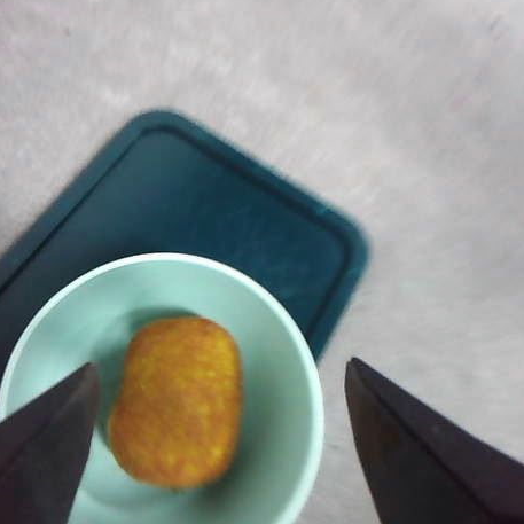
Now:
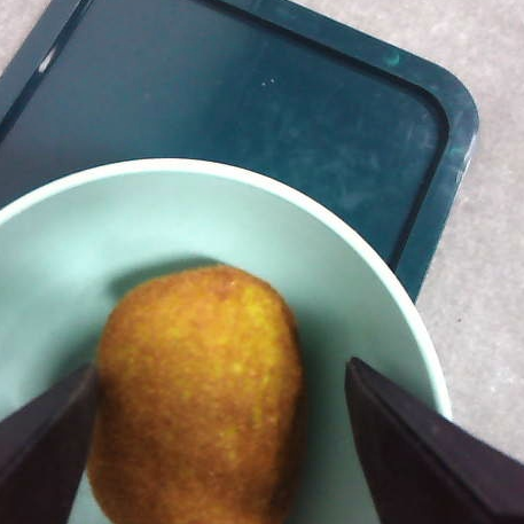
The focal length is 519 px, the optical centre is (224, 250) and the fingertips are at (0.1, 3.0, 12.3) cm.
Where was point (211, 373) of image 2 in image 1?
[196, 376]
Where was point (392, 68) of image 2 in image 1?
[321, 215]
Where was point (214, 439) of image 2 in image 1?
[196, 412]
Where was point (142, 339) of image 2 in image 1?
[157, 353]
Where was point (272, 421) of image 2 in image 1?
[229, 405]
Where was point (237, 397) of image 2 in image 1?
[210, 390]
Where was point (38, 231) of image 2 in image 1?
[96, 288]
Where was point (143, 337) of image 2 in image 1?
[158, 352]
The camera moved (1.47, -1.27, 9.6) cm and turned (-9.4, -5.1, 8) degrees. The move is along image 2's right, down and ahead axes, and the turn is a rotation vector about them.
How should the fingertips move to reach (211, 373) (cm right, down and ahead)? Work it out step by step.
Same point in image 1: (196, 376)
Lens distortion: small
With the camera's turn undone = (196, 376) rotated by (9.4, 5.1, -8) degrees = (254, 288)
Parallax in y = 288 − 373 = -85 px
Pixels from centre = 288 − 250 = 38 px
Depth = (focal length × move down − pixels from centre × move ahead) / parallax = (519 × (-1.27) − 38 × 9.6) / (-85) = (-659.13 − 364.8) / (-85) = -1023.93 / (-85) = 12.0 cm
Right of the camera = (x − centre x) × depth / focal length = (211 − 224) × 12.0 / 519 = -0.3 cm
Down from the camera = (y − centre y) × depth / focal length = (373 − 250) × 12.0 / 519 = 2.8 cm
From the fingertips = (right, down, depth) − fingertips = (-0.3, 2.8, 12.0) − (0.1, 3.0, 12.3) = (-0.4, -0.2, -0.3) cm
Between the fingers? yes
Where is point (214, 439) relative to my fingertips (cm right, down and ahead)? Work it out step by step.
Same point in image 1: (196, 412)
Lens distortion: small
With the camera's turn undone = (196, 412) rotated by (9.4, 5.1, -8) degrees = (259, 322)
Parallax in y = 322 − 439 = -117 px
Pixels from centre = 322 − 250 = 72 px
Depth = (focal length × move down − pixels from centre × move ahead) / parallax = (519 × (-1.27) − 72 × 9.6) / (-117) = (-659.13 − 691.2) / (-117) = -1350.33 / (-117) = 11.5 cm
Right of the camera = (x − centre x) × depth / focal length = (214 − 224) × 11.5 / 519 = -0.2 cm
Down from the camera = (y − centre y) × depth / focal length = (439 − 250) × 11.5 / 519 = 4.2 cm
From the fingertips = (right, down, depth) − fingertips = (-0.2, 4.2, 11.5) − (0.1, 3.0, 12.3) = (-0.3, 1.2, -0.8) cm
Between the fingers? yes
